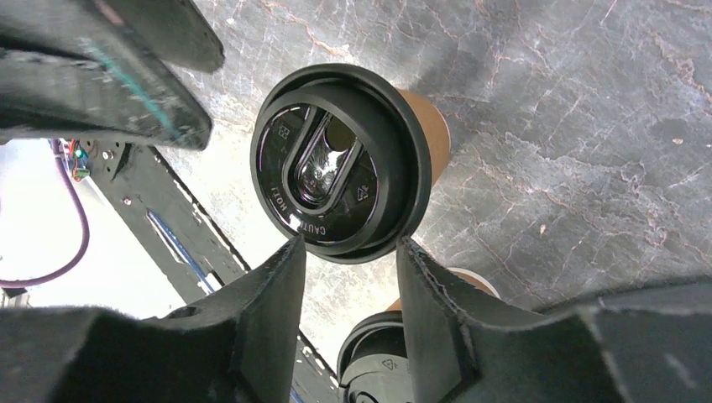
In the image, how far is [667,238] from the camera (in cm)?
18.6

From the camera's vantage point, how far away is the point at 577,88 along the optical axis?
0.188 metres

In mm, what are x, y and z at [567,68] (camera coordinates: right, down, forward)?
(111, -70, 187)

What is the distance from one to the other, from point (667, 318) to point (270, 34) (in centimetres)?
28.5

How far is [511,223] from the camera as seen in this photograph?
8.75 inches

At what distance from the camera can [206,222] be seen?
0.362 m

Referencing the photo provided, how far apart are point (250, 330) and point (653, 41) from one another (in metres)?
0.214

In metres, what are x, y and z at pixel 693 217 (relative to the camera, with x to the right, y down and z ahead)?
(0.169, 0.007, 0.179)

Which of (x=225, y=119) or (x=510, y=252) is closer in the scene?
(x=510, y=252)

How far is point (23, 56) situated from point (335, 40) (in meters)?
0.185

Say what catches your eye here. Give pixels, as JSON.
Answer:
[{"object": "thin purple cable", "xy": [83, 220]}]

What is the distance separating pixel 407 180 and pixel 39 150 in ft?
1.850

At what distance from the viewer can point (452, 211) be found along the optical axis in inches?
9.37

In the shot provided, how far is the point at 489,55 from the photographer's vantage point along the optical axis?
0.665 ft

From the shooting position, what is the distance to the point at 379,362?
0.165 m

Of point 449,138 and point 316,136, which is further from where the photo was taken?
point 449,138

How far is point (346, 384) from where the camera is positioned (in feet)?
0.594

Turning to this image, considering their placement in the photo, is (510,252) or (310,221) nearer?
(310,221)
